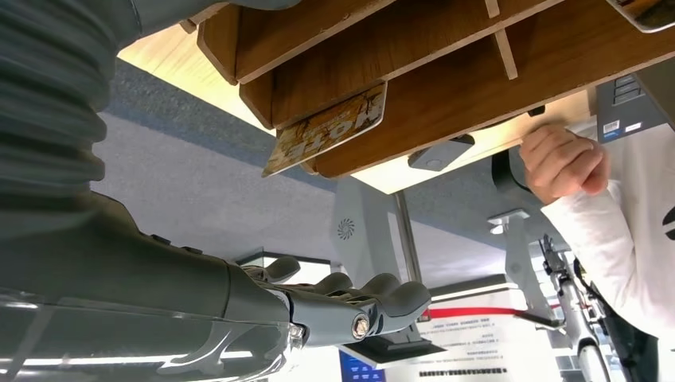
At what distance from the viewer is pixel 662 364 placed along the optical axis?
1.444m

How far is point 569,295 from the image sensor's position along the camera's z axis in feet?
5.544

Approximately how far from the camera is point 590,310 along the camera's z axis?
1695 millimetres

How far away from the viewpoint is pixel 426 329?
347.89 inches

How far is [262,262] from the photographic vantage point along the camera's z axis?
12.011ft

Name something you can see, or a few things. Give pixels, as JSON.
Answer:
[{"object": "room key card", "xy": [325, 132]}]

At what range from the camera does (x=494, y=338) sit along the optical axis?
7.803m

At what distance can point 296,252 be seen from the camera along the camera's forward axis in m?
3.943
